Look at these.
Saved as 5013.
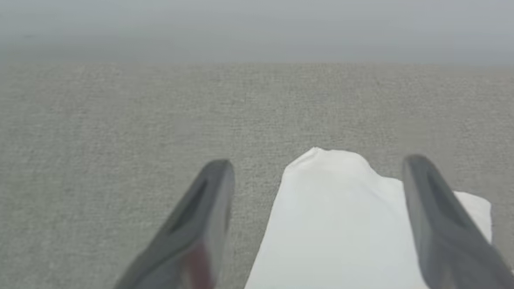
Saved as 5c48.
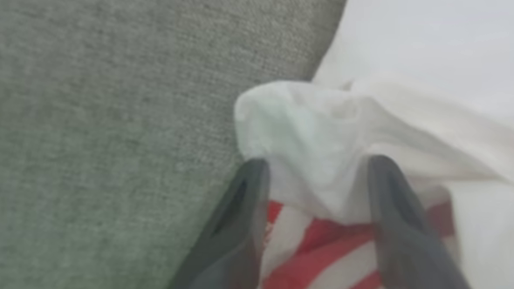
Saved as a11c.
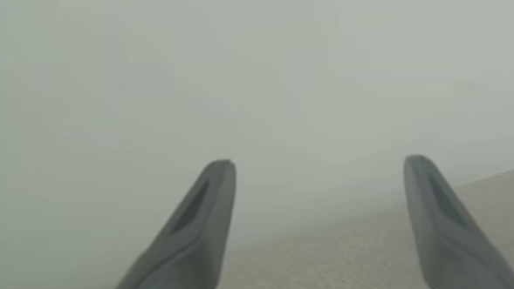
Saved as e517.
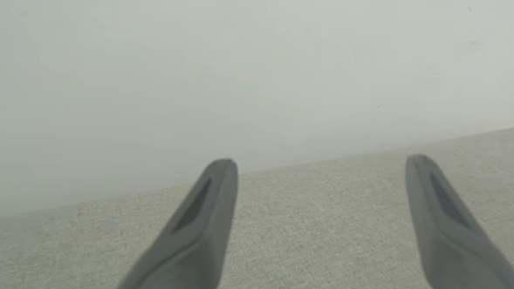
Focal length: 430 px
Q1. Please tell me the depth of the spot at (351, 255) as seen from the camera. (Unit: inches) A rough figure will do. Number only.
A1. 11

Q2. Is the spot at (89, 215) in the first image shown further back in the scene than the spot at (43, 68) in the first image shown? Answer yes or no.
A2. No.

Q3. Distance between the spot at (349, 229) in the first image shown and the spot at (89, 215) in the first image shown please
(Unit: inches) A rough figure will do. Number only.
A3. 6

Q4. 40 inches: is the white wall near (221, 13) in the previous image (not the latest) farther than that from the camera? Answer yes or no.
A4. No.

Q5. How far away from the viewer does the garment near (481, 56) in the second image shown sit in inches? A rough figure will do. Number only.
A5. 5

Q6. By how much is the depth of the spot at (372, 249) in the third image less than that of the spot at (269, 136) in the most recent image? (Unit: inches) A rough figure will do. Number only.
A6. 8

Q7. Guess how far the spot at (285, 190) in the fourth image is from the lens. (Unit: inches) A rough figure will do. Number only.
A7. 14

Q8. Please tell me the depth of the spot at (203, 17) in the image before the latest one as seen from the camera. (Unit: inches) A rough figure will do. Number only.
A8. 18

